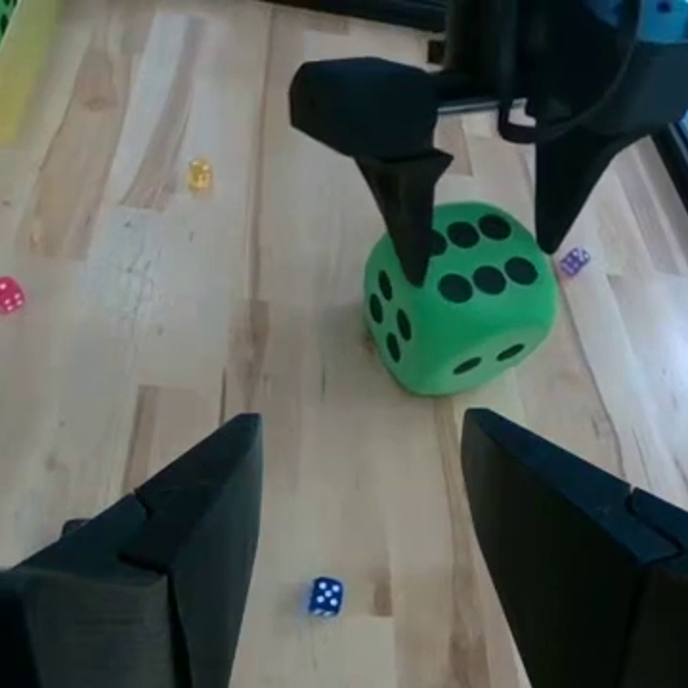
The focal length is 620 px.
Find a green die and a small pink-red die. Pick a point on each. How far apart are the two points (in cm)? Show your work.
Green die: at (461, 325), depth ≈ 30.1 cm
Small pink-red die: at (6, 293), depth ≈ 33.4 cm
Difference in the image plane ≈ 23.8 cm
Depth difference = 33.4 − 30.1 = 3.3 cm
Distance = √(difference in the image plane² + depth difference²) = √(23.8² + 3.3²) = 24.0 cm
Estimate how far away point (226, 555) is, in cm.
7.9
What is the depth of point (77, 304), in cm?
35.0
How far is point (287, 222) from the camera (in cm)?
41.5
